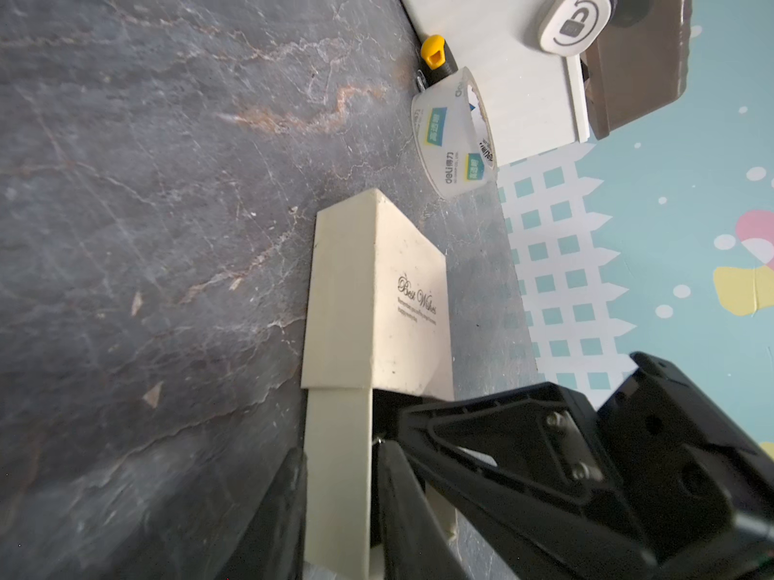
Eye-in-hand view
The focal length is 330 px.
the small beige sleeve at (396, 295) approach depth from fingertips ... 6.0 centimetres
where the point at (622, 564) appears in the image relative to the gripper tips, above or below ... below
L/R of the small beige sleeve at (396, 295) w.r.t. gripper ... right
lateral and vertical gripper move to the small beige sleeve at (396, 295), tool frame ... right: 2.4 centimetres / up: 2.0 centimetres
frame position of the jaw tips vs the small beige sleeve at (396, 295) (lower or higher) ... lower
